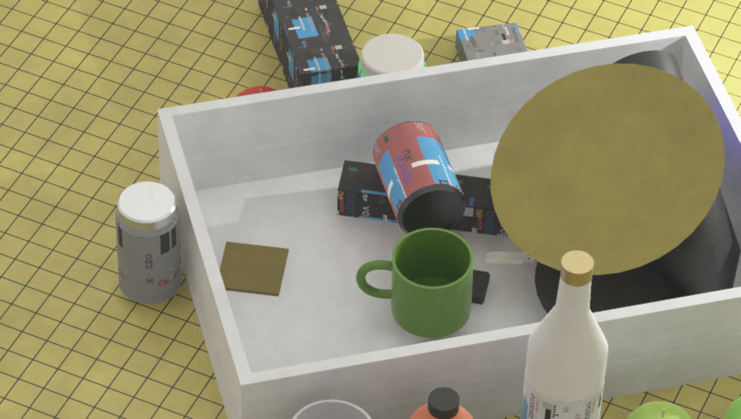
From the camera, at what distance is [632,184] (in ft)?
9.517

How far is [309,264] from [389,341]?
138mm

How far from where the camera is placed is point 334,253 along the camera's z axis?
2983mm

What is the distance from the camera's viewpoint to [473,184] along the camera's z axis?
300.5 centimetres

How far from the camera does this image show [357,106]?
3.018 meters

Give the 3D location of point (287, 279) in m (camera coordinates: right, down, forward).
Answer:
(-0.087, 0.074, 2.954)

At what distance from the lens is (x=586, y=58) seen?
3056 mm

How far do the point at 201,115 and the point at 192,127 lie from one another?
0.69 inches

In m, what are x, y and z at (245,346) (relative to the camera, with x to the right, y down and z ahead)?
(-0.128, 0.142, 2.884)

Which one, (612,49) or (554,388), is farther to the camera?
(612,49)

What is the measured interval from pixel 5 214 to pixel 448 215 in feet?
1.586

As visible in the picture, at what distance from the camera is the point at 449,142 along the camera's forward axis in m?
3.093

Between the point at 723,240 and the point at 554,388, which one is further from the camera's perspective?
the point at 723,240

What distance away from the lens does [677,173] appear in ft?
9.482

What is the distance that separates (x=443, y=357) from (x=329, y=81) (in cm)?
48.1

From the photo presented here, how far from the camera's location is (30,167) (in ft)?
10.065

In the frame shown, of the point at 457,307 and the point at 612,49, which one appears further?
the point at 612,49
